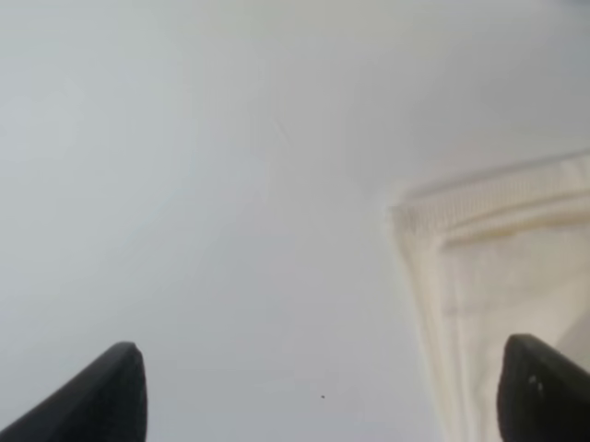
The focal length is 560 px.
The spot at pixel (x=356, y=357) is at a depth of 24.1 centimeters.
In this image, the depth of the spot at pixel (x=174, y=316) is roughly 24.6 centimeters.
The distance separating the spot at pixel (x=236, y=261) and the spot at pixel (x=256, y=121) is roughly 6.0 centimeters.
